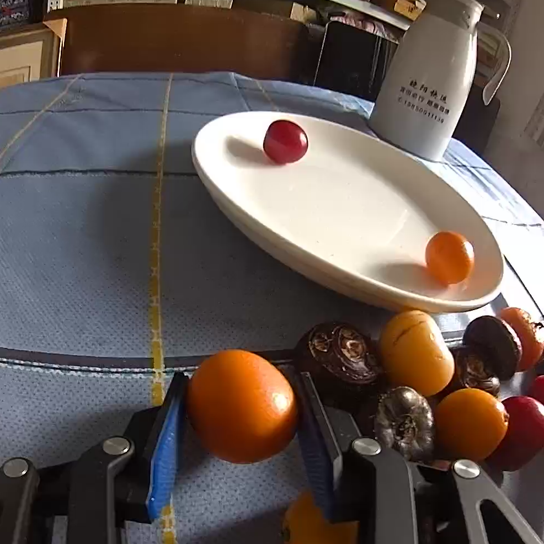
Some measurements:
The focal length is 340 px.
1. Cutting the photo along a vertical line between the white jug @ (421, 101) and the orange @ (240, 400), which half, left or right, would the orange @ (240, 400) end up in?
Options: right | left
left
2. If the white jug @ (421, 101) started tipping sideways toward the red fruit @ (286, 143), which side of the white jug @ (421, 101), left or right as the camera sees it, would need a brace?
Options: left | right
left
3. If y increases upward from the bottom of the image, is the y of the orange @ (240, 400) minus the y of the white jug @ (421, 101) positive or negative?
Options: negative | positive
negative
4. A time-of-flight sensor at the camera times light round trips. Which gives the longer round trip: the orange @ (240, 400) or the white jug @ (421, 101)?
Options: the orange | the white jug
the white jug
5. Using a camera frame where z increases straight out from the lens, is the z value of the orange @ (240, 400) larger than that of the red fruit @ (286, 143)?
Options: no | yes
no
